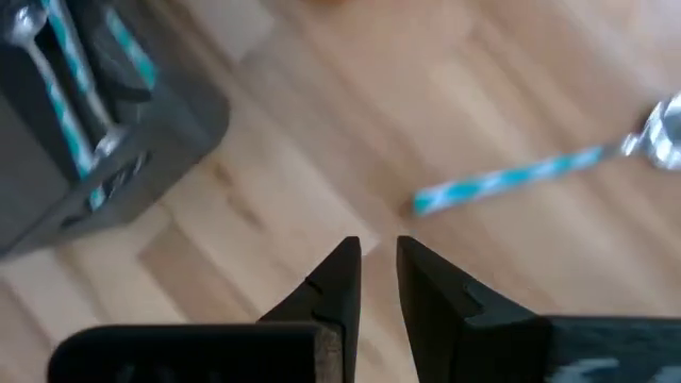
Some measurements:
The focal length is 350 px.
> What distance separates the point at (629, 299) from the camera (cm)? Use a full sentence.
The point at (629, 299) has a depth from the camera of 18.8 centimeters.
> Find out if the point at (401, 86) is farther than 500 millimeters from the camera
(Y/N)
N
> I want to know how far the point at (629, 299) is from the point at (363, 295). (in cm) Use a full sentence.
The distance from the point at (629, 299) to the point at (363, 295) is 14.7 centimeters.
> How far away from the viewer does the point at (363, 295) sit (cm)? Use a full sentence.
The distance from the camera to the point at (363, 295) is 21.0 centimeters.
